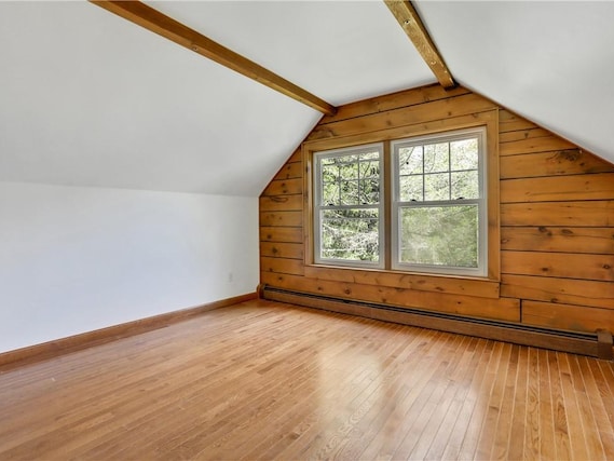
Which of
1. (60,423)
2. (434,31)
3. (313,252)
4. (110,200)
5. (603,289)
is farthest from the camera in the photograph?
(313,252)

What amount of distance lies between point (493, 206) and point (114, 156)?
344cm

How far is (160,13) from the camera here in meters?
2.09

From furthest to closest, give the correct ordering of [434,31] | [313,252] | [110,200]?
[313,252] → [110,200] → [434,31]

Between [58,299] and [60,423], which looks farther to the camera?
[58,299]

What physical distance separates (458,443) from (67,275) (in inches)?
127

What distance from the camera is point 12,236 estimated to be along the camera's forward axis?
8.80 ft

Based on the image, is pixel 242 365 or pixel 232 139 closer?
pixel 242 365

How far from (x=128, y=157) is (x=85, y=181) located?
45 cm

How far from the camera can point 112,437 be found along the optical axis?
171 cm

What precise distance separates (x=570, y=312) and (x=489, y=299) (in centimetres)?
60

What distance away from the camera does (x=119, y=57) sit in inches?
88.3

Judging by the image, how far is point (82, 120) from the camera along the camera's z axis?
2.53m

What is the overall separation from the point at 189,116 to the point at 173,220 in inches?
52.3

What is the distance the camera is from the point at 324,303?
414cm

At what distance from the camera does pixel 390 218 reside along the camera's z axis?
373 cm

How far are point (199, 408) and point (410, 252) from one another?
2538 mm

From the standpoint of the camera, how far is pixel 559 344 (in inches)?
109

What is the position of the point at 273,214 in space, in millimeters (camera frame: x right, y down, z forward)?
(-469, -228, 4729)

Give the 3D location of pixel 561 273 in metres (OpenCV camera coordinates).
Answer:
(2.14, 0.36, 2.81)

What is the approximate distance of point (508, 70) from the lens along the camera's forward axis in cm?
210

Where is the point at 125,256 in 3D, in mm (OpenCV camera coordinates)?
(-1835, 262, 3415)
